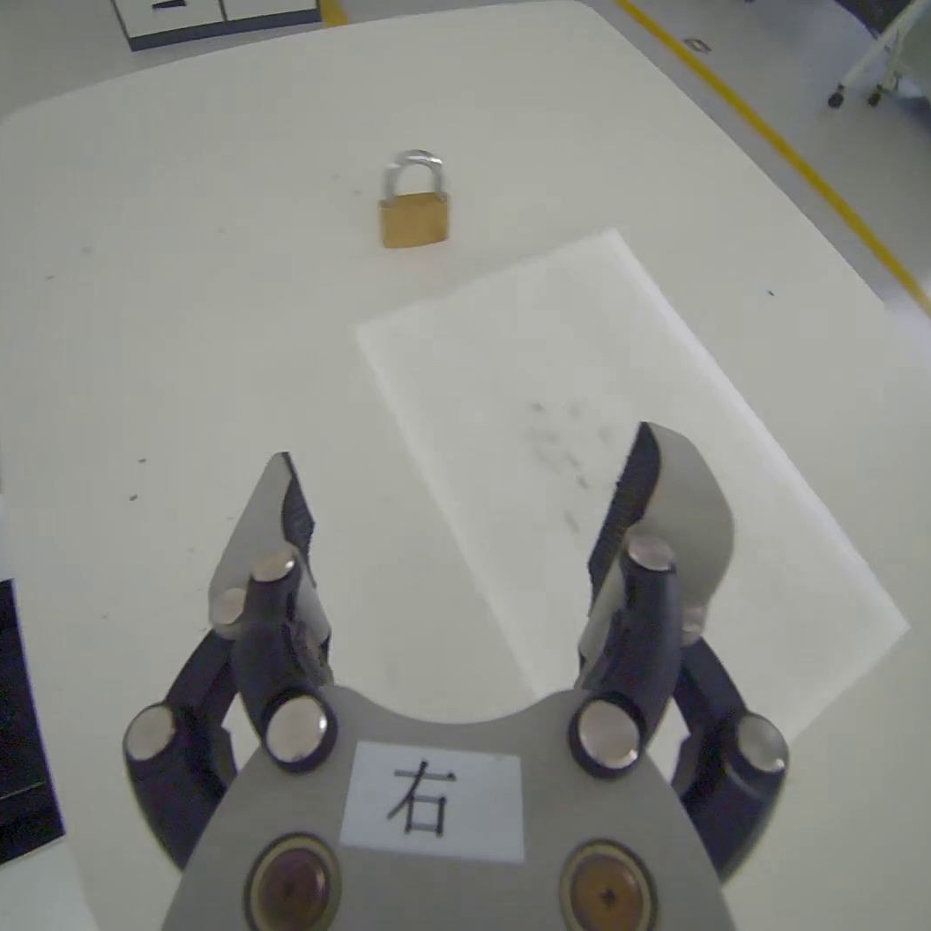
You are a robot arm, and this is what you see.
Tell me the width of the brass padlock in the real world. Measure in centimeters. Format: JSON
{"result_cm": 4.1}

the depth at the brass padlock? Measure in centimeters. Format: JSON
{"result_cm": 26.7}

